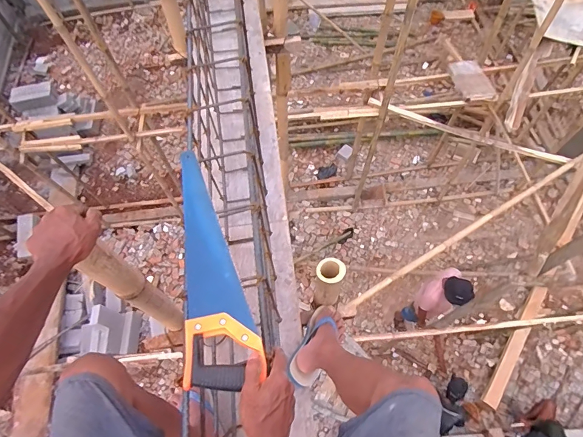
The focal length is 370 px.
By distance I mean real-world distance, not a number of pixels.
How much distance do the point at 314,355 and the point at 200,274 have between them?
0.486 metres

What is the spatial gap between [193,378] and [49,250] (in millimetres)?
267

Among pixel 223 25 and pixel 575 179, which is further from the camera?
pixel 223 25

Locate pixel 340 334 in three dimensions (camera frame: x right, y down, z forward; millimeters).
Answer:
(148, 347, 1115)

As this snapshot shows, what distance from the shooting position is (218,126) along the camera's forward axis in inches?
54.74

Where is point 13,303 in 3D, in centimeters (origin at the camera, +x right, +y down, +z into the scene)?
(-29.5, 9.0, 39.7)

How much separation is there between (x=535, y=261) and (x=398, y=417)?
4.600ft

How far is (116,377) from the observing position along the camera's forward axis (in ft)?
2.114

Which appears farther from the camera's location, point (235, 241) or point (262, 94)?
point (262, 94)

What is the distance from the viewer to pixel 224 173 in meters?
1.294

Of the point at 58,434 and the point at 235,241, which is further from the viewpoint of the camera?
the point at 235,241

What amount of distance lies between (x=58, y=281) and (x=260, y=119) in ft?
3.410

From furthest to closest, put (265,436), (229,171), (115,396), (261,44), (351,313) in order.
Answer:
(261,44) → (229,171) → (351,313) → (115,396) → (265,436)

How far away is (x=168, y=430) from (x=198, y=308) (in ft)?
0.957

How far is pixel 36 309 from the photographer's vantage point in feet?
1.390

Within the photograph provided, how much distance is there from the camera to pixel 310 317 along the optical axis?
1.158 metres

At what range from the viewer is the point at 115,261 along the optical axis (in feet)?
2.169

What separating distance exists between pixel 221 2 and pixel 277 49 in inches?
15.03

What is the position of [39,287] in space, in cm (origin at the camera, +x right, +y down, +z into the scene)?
(-29.6, 8.1, 43.8)

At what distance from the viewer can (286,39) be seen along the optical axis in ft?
5.853

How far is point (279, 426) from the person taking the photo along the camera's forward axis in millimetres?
498

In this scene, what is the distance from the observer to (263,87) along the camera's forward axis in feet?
5.044

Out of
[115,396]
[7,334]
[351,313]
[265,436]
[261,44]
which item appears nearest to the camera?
[7,334]
